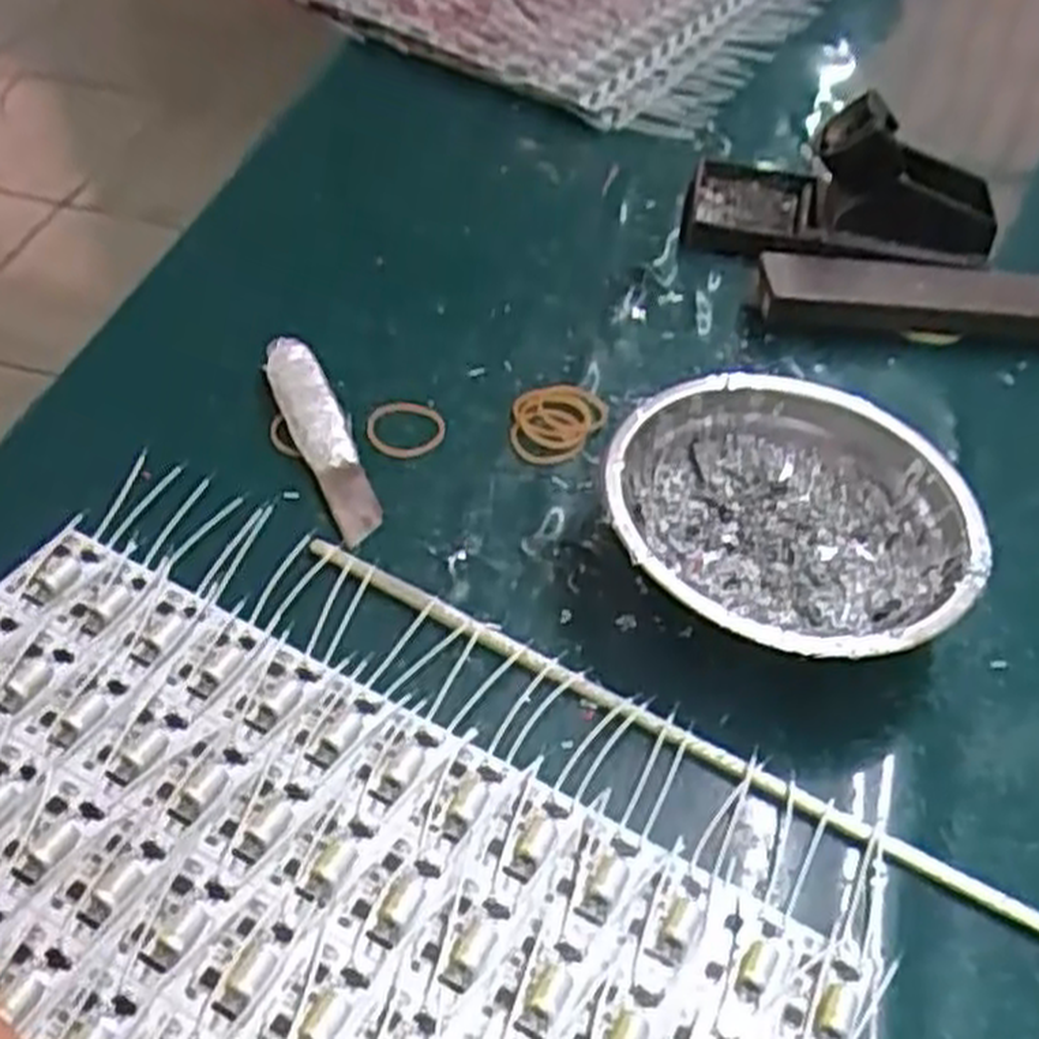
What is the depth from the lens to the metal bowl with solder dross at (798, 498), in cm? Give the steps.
Edge pixels: (607, 515), (983, 515)
True size across the view ≈ 13.1 cm
Apparent size = 983 − 607 = 376 px
Focal length ≈ 1080 px
Depth = focal length × true size ÷ apparent size = 1080 × 13.1 ÷ 376 = 37.6 cm
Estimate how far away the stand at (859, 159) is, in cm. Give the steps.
Edge pixels: (685, 200), (995, 214)
True size across the view ≈ 14.8 cm
Apparent size = √((995 − 685)² + (214 − 200)²) = 310 px
Depth = focal length × true size ÷ apparent size = 1080 × 14.8 ÷ 310 = 51.6 cm
